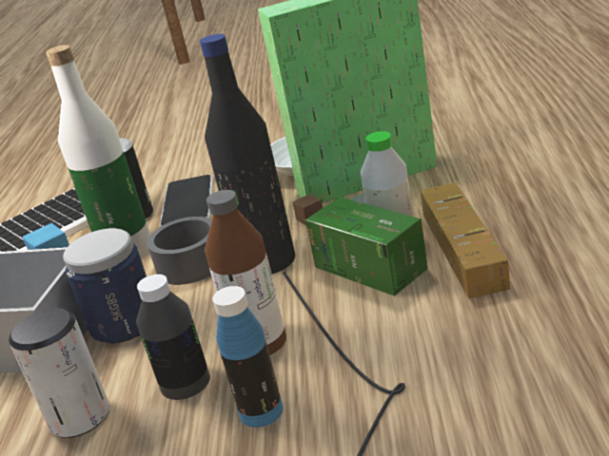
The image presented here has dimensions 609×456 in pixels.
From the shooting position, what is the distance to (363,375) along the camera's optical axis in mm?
823

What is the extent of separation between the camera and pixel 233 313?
734 mm

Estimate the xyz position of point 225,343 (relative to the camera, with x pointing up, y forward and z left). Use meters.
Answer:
(-0.107, 0.747, 0.073)

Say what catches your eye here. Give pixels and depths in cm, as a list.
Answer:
- can [60,371]: 78.8 cm
- phone [186,199]: 125.3 cm

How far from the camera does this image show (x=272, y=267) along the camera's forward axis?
102.8 centimetres

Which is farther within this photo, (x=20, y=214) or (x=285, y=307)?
(x=20, y=214)

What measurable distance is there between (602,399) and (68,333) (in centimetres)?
50.5

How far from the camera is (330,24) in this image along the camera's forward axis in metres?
1.064

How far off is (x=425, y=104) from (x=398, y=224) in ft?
0.938

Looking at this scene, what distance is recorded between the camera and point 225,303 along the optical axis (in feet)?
2.402

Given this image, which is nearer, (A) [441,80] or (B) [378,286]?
(B) [378,286]

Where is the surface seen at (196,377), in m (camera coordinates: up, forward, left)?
(-0.156, 0.846, 0.113)

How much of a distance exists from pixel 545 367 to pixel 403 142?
0.471 meters

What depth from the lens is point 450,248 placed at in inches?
37.31

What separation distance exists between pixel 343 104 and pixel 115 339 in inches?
17.38

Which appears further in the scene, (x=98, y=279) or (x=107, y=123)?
(x=107, y=123)

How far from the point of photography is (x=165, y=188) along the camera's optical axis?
1.323 metres

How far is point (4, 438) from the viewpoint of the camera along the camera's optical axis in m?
0.849
